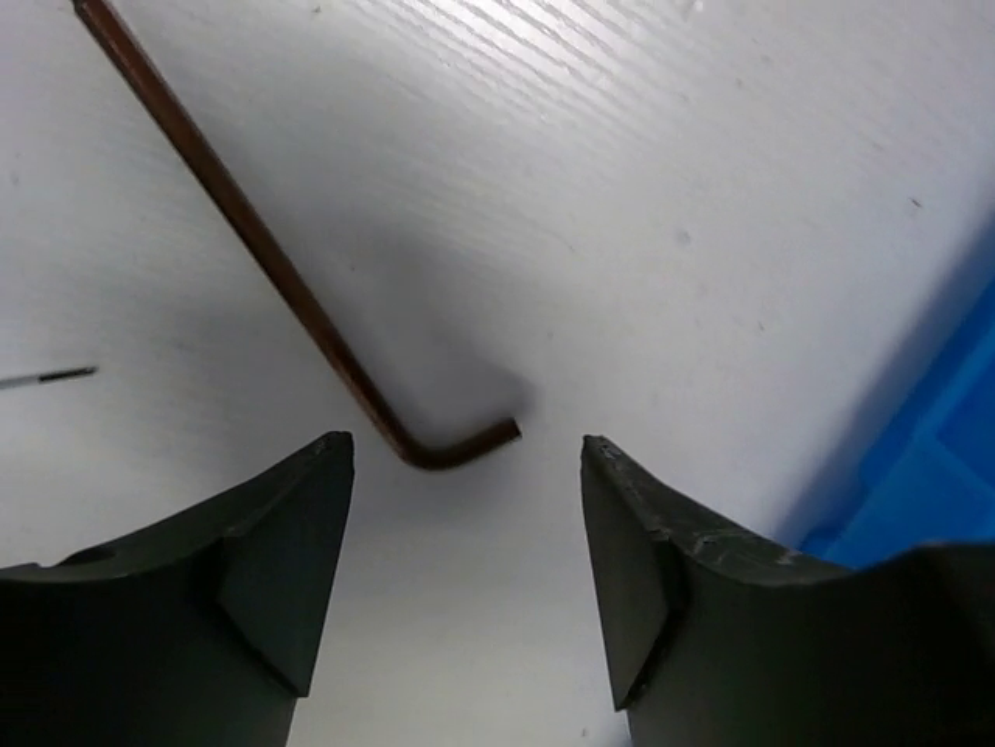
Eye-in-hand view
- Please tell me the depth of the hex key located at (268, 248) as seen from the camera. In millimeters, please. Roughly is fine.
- About 145 millimeters
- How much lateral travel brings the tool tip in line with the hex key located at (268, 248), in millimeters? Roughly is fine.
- Left by 47 millimeters
